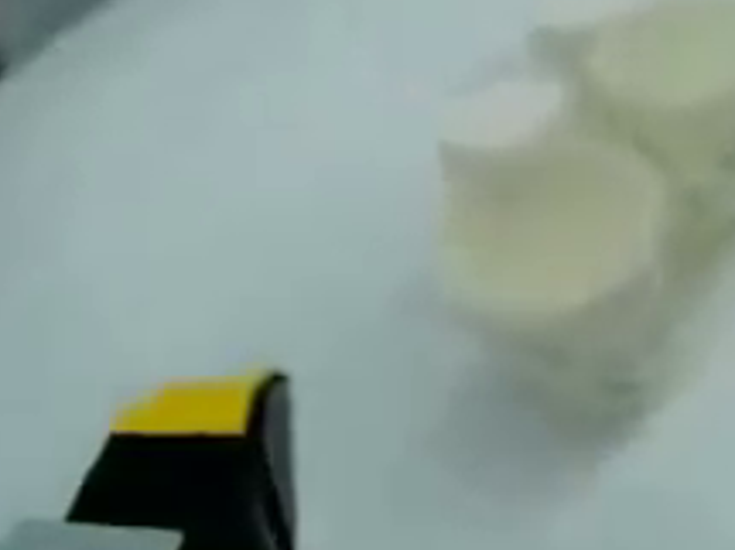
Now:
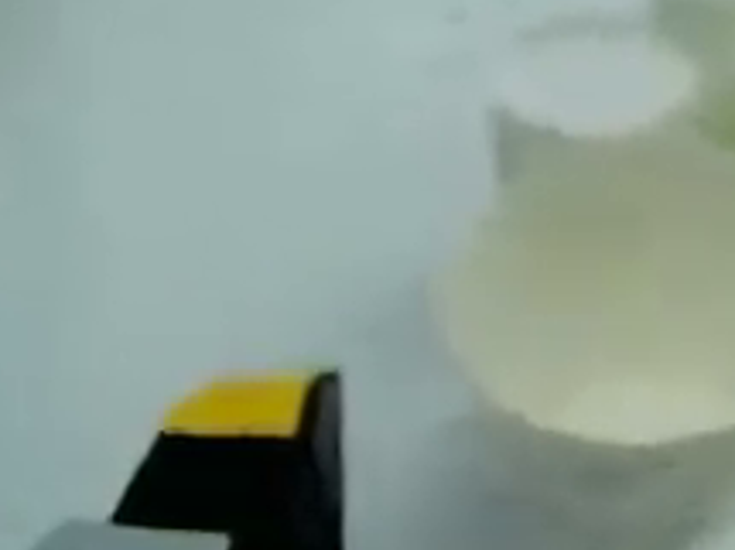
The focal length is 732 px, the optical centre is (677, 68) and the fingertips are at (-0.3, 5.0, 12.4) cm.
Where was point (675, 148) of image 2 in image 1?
[553, 146]
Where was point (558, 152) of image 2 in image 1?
[485, 162]
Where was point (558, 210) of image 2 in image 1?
[490, 201]
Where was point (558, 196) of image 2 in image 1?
[488, 192]
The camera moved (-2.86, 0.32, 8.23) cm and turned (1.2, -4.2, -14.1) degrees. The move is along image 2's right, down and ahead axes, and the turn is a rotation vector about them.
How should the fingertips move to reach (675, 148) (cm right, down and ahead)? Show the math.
In image 1: (553, 146)
Lens distortion: small
With the camera's turn undone = (553, 146) rotated by (-1.2, 4.2, 14.1) degrees = (590, 135)
Disparity in x = 590 − 675 = -85 px
Pixels from centre = 590 − 677 = -87 px
Depth = (focal length × move right − pixels from centre × move ahead) ÷ disparity = (732 × (-2.86) − (-87) × 8.23) ÷ (-85) = (-2093.52 − (-716.01)) ÷ (-85) = -1377.51 ÷ (-85) = 16.2 cm
Right of the camera = (x − centre x) × depth ÷ focal length = (675 − 677) × 16.2 ÷ 732 = 0.0 cm
Down from the camera = (y − centre y) × depth ÷ focal length = (148 − 68) × 16.2 ÷ 732 = 1.8 cm
From the fingertips = (right, down, depth) − fingertips = (0.0, 1.8, 16.2) − (-0.3, 5.0, 12.4) = (0.3, -3.2, 3.8) cm
If I closed now, would that point be between the fingertips? no
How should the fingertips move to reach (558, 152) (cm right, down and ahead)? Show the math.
In image 1: (485, 162)
Lens distortion: too large to triangulate
Depth ≈ 15.9 cm
Right of the camera = (x − centre x) × depth ÷ focal length = (558 − 677) × 15.9 ÷ 732 = -2.6 cm
Down from the camera = (y − centre y) × depth ÷ focal length = (152 − 68) × 15.9 ÷ 732 = 1.8 cm
From the fingertips = (right, down, depth) − fingertips = (-2.6, 1.8, 15.9) − (-0.3, 5.0, 12.4) = (-2.3, -3.2, 3.5) cm
If I closed now, would that point be between the fingertips? no
